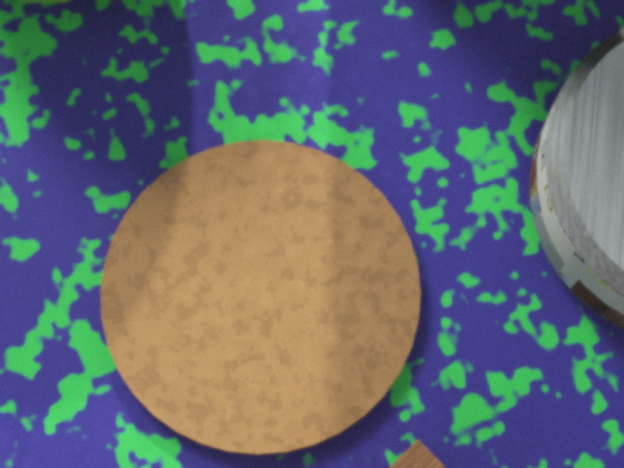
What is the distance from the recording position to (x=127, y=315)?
0.355m

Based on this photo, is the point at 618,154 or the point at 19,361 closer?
the point at 618,154

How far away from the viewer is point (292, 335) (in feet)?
1.159

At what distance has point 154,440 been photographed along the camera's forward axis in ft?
1.150

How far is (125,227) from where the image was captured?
361mm

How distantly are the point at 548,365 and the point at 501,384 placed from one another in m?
0.014

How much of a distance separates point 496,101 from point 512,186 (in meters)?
0.025

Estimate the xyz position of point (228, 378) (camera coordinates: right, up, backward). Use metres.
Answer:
(-0.022, -0.038, -0.350)

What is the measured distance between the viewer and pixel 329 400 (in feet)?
1.145

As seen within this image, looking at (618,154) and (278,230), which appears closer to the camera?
(618,154)

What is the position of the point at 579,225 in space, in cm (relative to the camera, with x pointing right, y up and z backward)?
(6.7, 0.2, -33.0)

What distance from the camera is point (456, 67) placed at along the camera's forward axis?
37.7 centimetres

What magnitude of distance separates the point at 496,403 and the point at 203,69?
0.408ft

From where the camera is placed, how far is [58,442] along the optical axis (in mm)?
350

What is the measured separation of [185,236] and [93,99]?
5.0 cm

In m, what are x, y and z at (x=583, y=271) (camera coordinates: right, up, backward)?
(0.069, -0.009, -0.336)

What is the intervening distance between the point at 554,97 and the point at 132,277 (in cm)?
12.9

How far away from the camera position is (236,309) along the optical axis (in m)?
0.355

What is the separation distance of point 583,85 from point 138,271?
0.418 feet

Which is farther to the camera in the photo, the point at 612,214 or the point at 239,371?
the point at 239,371

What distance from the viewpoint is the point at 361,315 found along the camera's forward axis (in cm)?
35.5
